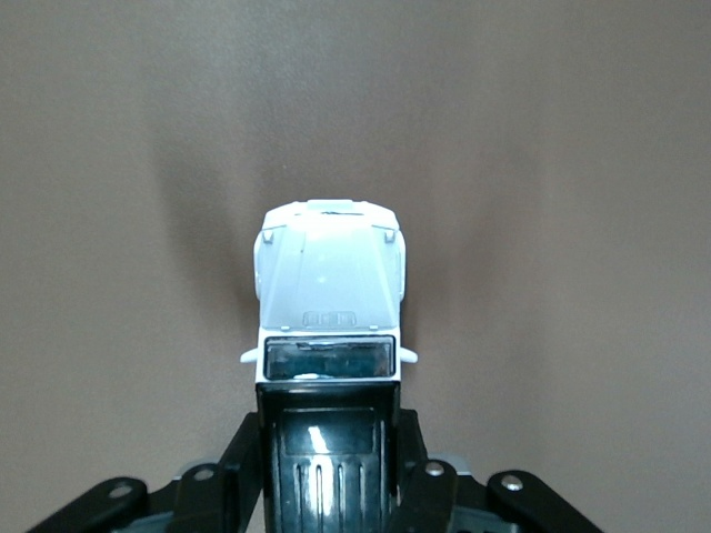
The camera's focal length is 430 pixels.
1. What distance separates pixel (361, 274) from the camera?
5.3 inches
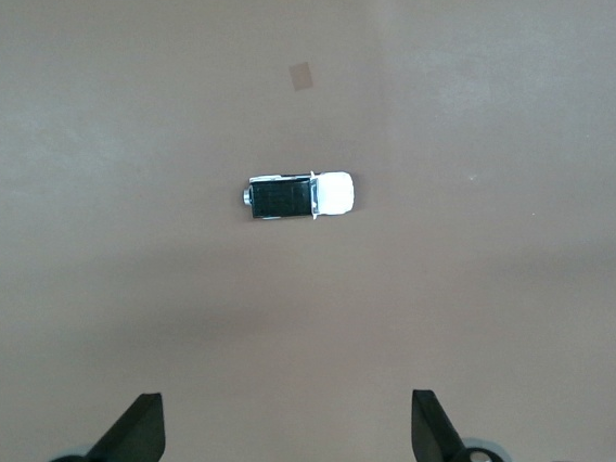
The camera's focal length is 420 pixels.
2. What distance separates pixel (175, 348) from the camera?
22.8 inches
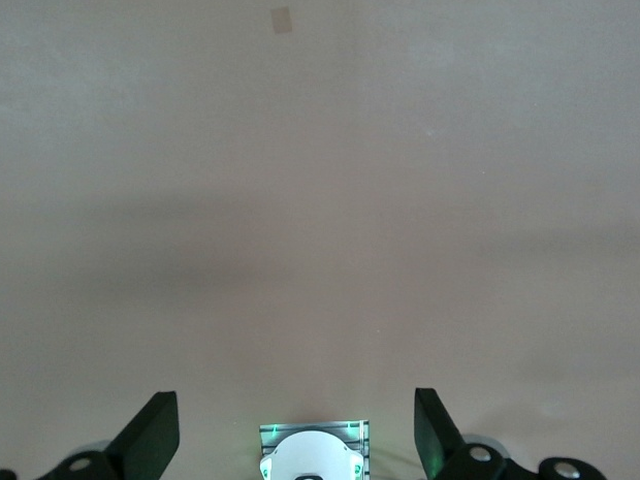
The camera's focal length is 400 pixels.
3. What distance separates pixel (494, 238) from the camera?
23.9 inches
